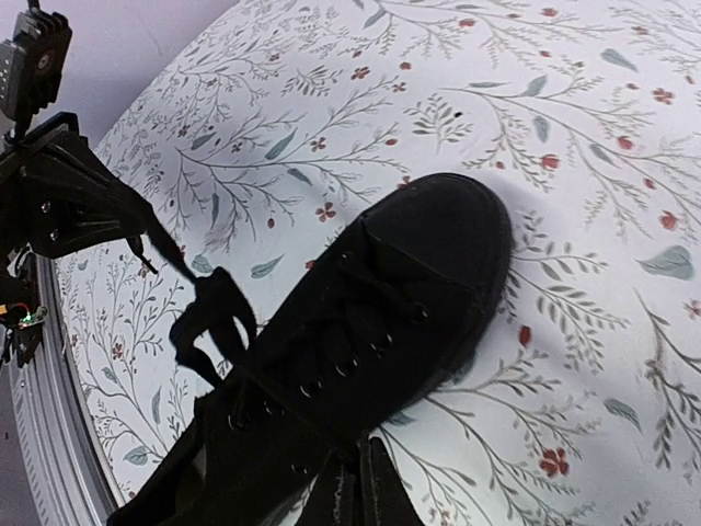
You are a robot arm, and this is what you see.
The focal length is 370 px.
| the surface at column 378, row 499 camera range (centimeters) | 6.3 |
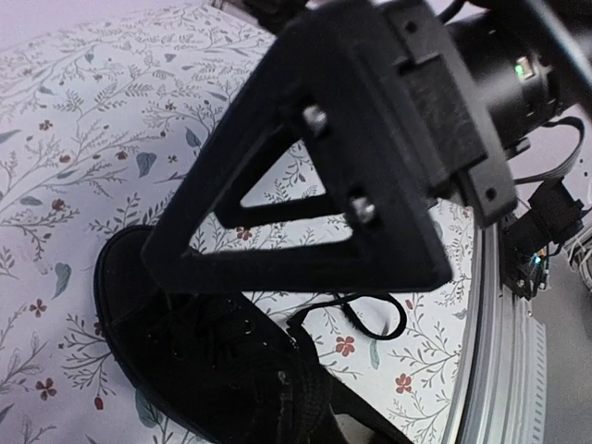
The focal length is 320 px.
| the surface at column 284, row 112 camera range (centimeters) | 6.3 |
